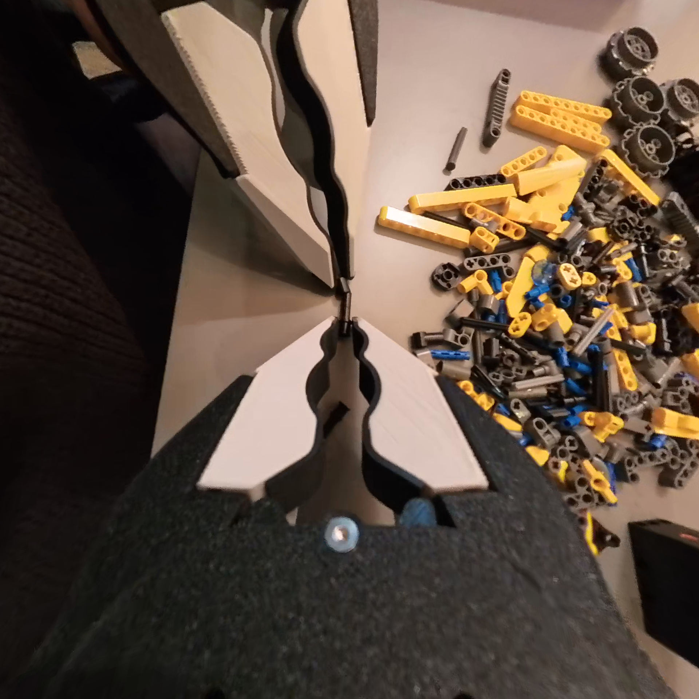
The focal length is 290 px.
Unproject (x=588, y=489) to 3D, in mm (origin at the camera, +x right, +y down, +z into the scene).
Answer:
(123, 72, 152)

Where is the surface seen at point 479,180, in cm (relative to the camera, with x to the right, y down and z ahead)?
(8.0, -10.4, 18.0)

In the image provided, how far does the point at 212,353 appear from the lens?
5.63 inches

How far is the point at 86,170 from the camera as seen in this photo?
12.7cm

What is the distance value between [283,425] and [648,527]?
0.699 feet

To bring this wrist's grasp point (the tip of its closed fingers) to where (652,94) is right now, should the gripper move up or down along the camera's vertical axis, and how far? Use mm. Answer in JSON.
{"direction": "up", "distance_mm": 170}

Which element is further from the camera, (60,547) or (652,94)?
(652,94)

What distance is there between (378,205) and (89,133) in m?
0.141

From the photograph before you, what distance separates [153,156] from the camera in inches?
6.55

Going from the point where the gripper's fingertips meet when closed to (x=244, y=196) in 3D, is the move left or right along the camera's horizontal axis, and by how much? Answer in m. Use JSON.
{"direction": "left", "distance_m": 0.040}

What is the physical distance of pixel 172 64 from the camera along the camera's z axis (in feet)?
0.276

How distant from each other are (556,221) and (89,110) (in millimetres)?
251

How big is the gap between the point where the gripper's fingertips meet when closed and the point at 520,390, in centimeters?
10.2

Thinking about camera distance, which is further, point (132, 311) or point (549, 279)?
point (549, 279)

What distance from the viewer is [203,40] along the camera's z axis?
86mm

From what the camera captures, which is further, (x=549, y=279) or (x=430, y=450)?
(x=549, y=279)

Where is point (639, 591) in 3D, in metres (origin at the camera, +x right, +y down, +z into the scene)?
(0.160, 0.133, 0.162)

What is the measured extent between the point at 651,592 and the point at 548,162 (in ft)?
0.850

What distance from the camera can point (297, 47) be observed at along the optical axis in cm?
9.9

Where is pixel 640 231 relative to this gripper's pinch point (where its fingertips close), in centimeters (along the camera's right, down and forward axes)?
(19.2, -6.3, 4.1)

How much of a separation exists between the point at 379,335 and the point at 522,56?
25.2 cm

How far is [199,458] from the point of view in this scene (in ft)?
0.228

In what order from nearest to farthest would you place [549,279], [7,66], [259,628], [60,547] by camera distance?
[259,628] → [7,66] → [60,547] → [549,279]

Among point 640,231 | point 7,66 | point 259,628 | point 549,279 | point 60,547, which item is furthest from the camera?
point 640,231

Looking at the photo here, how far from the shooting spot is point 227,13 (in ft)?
0.321

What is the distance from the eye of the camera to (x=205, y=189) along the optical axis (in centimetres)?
15.5

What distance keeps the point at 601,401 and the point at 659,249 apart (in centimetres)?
11.3
